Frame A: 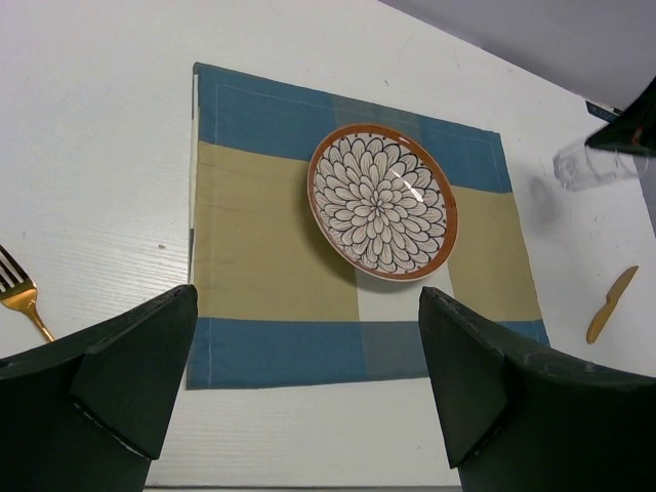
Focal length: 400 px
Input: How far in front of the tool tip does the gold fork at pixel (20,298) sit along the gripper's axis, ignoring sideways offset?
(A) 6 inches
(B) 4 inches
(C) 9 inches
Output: (B) 4 inches
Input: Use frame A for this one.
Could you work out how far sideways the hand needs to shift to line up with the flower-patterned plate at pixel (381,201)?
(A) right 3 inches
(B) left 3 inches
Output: (A) right 3 inches
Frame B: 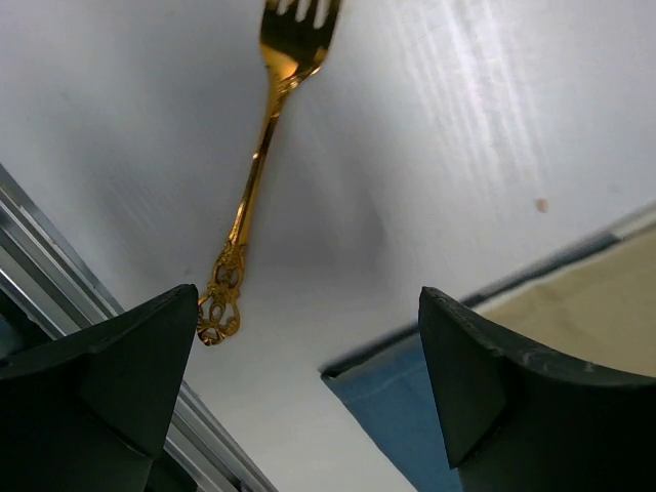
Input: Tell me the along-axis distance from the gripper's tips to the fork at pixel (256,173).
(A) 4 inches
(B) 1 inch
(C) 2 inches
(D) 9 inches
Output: (C) 2 inches
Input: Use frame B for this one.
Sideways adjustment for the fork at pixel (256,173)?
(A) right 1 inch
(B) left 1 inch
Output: (B) left 1 inch
